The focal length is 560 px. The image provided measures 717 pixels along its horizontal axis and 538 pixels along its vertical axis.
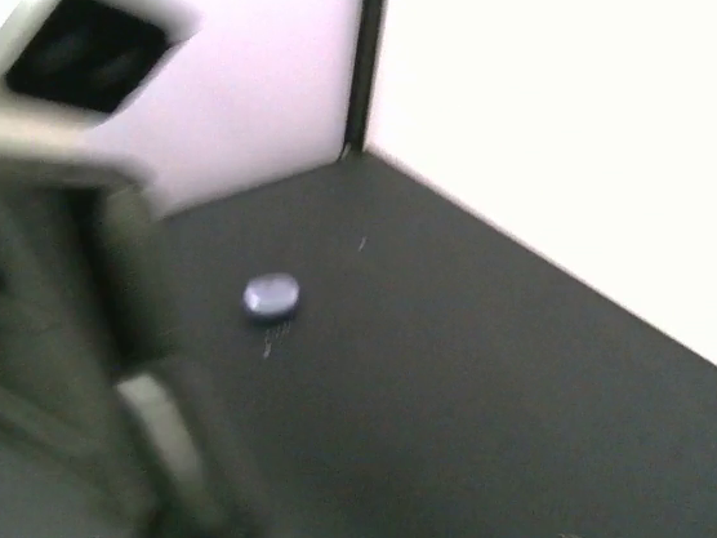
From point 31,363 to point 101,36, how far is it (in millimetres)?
87

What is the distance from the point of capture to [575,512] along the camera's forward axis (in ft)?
1.62

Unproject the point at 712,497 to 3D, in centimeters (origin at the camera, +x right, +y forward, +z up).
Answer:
(31.7, 52.6, -20.5)

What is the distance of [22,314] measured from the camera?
0.14 metres

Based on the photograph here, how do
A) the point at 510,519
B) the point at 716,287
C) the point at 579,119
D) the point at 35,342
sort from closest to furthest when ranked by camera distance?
the point at 35,342 → the point at 510,519 → the point at 716,287 → the point at 579,119

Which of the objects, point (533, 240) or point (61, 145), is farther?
point (533, 240)

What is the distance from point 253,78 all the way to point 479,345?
482 millimetres

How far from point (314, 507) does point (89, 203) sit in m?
0.38

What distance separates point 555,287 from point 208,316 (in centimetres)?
43.7

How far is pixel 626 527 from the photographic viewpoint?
489 mm

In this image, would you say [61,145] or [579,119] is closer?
[61,145]

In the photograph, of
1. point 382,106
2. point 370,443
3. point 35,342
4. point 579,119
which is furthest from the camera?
point 382,106

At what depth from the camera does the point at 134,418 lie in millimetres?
136

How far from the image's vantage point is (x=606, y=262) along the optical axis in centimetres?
73.4

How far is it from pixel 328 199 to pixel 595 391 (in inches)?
17.02

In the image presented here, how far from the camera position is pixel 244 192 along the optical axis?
806 mm

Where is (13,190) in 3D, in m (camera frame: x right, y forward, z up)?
(-0.085, 0.131, 0.019)

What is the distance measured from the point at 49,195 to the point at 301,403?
0.42 m

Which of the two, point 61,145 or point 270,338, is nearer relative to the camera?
point 61,145

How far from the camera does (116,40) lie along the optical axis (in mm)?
144

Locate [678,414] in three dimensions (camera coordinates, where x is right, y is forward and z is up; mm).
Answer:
(327, 597, -149)

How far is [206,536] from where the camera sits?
5.41 inches

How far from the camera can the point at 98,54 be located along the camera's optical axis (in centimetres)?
14.4
